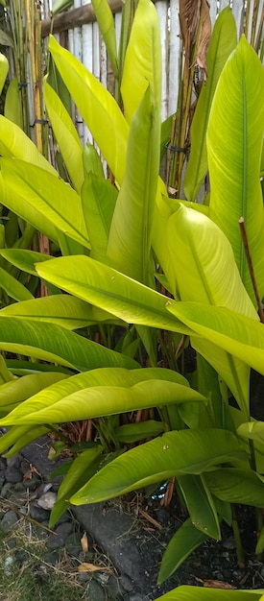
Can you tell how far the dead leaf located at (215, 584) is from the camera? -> about 1.82 m
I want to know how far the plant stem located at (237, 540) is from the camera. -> about 1.84 m
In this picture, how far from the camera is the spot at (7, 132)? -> about 1.77 m
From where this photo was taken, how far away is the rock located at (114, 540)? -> about 2.01 m
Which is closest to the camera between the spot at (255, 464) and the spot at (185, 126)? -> the spot at (255, 464)
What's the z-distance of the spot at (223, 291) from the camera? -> about 1.34 m
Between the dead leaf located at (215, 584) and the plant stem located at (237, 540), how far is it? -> about 0.11 m
